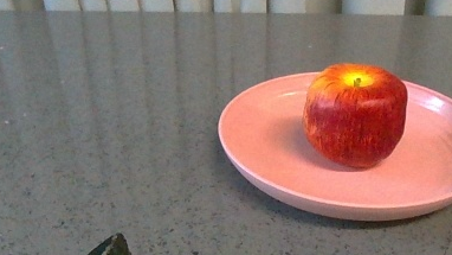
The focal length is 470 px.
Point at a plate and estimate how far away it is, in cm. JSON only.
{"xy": [441, 158], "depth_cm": 34.8}
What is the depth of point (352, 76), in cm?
32.0
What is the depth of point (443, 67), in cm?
53.8
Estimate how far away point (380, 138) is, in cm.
30.7
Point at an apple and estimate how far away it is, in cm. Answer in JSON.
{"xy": [355, 104], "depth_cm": 29.8}
